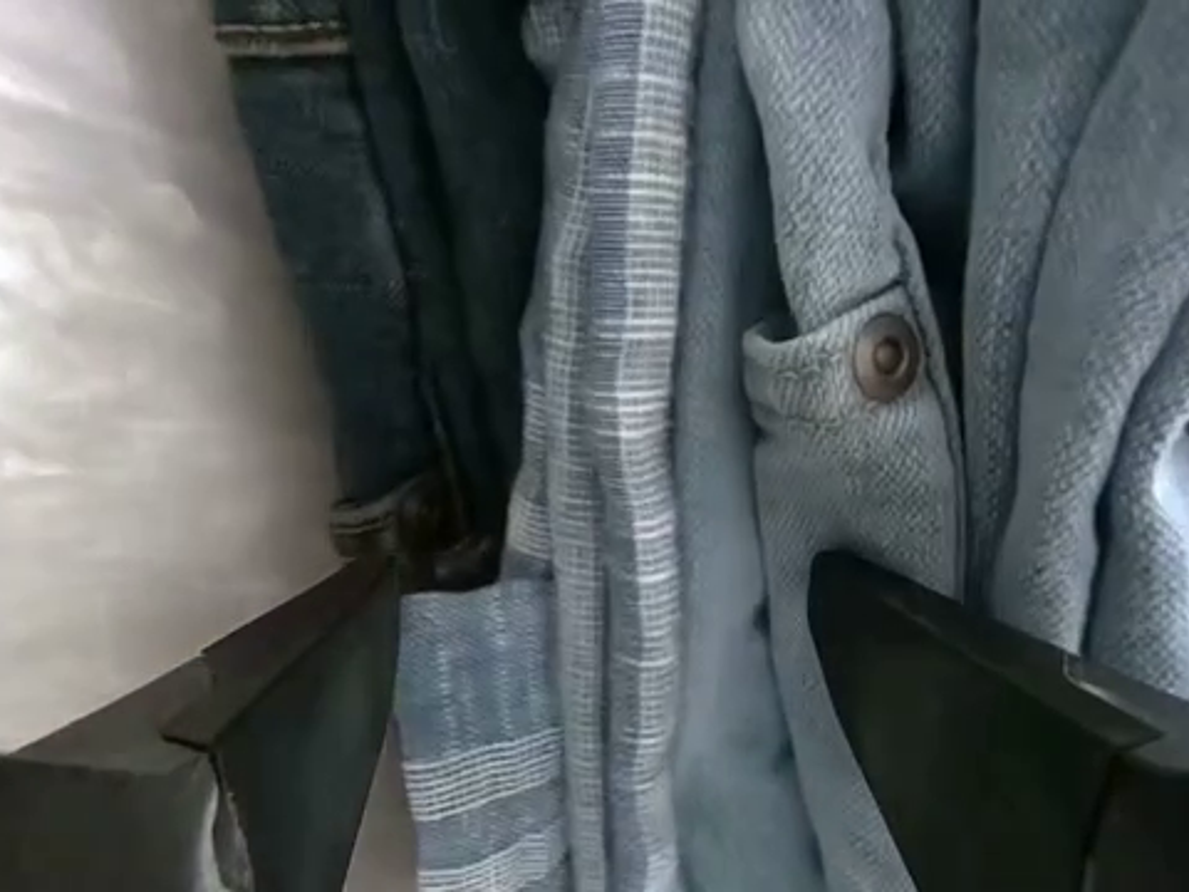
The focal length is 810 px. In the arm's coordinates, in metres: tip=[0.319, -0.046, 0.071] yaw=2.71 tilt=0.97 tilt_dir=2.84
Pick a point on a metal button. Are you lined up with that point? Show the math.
Metal button: pixel (885, 343)
Spot straight below the gripper: (606, 593)
Error right in the image ≈ 0.008 m
Error up in the image ≈ 0.035 m
Image right, in the arm's axes = (cos(yaw), sin(yaw)) = (cos(2.71), sin(2.71)) = (-0.908, 0.418)
Image up, in the arm's axes = (-sin(yaw), cos(yaw)) = (-0.418, -0.908)
Move = error right * image right + error up * image up = 0.008 * (-0.908, 0.418) + 0.035 * (-0.418, -0.908) = (-0.022, -0.028) m
Target = tip + move = (0.319, -0.046) + (-0.022, -0.028) = (0.297, -0.074) m
Distance to move = sqrt((-0.022)^2 + (-0.028)^2) = 0.036 m
Lined up (within 0.02 m)? 0.036 >= 0.02, so no
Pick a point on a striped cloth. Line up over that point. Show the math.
Striped cloth: pixel (538, 665)
Spot straight below the gripper: (606, 593)
Error right in the image ≈ -0.004 m
Error up in the image ≈ -0.012 m
Image right, in the arm's axes = (cos(yaw), sin(yaw)) = (cos(2.71), sin(2.71)) = (-0.908, 0.418)
Image up, in the arm's axes = (-sin(yaw), cos(yaw)) = (-0.418, -0.908)
Move = error right * image right + error up * image up = -0.004 * (-0.908, 0.418) + (-0.012) * (-0.418, -0.908) = (0.009, 0.009) m
Target = tip + move = (0.319, -0.046) + (0.009, 0.009) = (0.328, -0.037) m
Distance to move = sqrt(0.009^2 + 0.009^2) = 0.013 m
Lined up already (within 0.02 m)? 0.013 < 0.02, so yes
